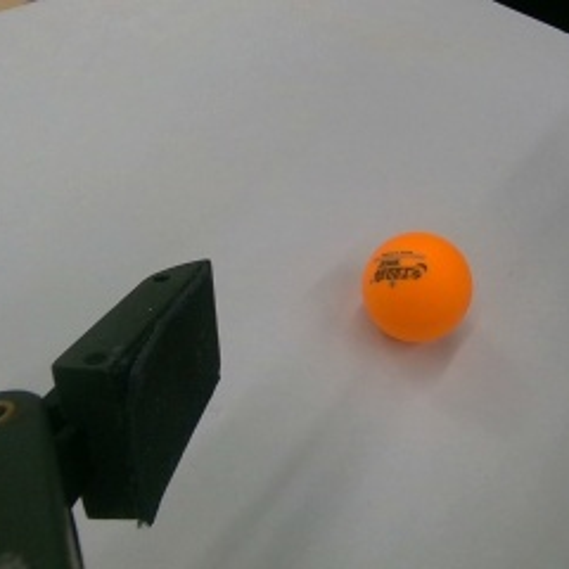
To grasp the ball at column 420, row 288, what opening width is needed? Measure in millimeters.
I'd say 39 millimeters.

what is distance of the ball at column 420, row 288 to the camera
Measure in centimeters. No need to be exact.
17 centimeters or so.

